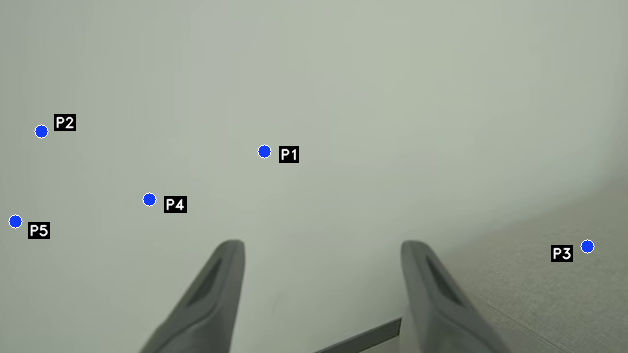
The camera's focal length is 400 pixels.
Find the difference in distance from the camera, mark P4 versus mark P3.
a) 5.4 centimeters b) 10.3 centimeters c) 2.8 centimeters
b)

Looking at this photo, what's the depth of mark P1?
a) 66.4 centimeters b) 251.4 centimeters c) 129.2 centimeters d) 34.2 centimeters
a)

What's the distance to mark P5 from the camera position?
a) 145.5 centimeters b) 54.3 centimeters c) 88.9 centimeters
b)

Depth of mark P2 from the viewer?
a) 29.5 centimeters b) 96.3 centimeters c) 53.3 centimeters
c)

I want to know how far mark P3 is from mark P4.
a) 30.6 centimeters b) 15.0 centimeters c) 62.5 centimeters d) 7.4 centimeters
c)

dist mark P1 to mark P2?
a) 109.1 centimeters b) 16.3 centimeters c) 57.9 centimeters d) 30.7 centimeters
d)

